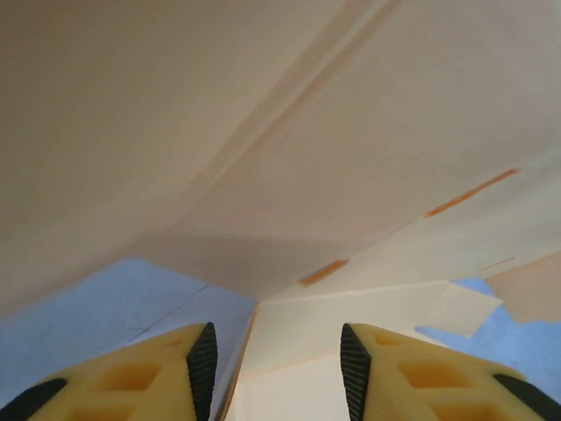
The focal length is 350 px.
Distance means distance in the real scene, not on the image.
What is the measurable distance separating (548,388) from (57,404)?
0.404 metres

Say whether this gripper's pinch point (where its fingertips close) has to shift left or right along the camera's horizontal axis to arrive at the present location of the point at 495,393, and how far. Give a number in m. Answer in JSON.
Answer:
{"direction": "right", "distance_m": 0.036}

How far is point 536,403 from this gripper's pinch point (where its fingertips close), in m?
0.056

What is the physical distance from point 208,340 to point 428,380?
0.050m

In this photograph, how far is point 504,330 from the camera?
30.1 centimetres

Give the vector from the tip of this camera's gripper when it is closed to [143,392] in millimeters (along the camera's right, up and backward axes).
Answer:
(-23, 4, 35)

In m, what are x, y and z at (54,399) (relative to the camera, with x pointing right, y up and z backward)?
(-0.036, -0.031, -0.056)

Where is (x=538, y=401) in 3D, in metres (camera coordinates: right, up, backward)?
(0.042, -0.030, -0.055)

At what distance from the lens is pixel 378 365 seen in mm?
66

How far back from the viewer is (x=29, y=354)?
127 millimetres

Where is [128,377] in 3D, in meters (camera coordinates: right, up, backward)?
(-0.030, -0.034, -0.070)

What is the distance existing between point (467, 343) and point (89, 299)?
269 millimetres

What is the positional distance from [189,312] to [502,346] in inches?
10.90

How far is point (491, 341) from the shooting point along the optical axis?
0.285 meters

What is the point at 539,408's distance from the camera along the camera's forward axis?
0.173 feet

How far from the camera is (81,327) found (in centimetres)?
13.8

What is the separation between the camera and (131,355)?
7.1cm

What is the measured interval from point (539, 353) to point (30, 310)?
1.323 ft

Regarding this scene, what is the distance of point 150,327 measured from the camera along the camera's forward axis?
152mm

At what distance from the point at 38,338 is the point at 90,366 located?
86 mm

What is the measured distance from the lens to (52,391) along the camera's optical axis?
58 mm
